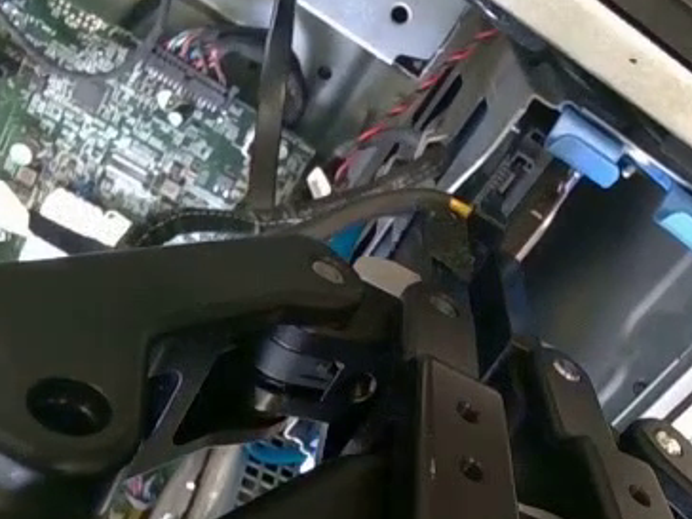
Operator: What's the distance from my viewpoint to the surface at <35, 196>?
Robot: Roughly 0.326 metres.
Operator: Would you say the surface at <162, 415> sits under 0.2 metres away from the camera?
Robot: Yep
